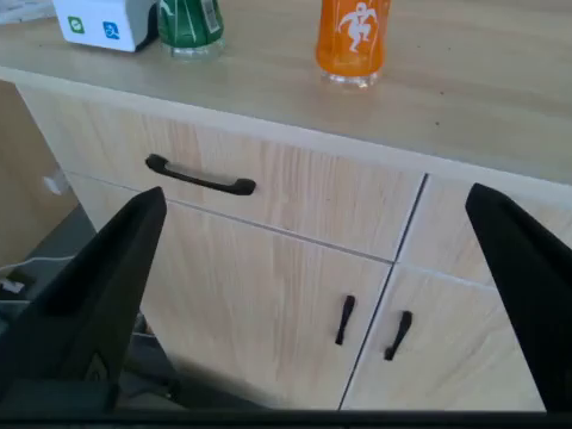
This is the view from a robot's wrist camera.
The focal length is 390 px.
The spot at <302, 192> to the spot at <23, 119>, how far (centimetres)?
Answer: Somewhere around 129.2 centimetres.
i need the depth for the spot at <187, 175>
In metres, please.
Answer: The camera is 0.419 metres from the spot at <187, 175>.
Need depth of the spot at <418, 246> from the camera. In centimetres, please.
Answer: Estimated at 36.6 centimetres.
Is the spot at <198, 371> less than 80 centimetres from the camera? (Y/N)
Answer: N
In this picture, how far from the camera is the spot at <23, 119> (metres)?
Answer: The camera is 1.276 metres from the spot at <23, 119>.
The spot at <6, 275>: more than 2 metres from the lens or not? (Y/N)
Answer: N
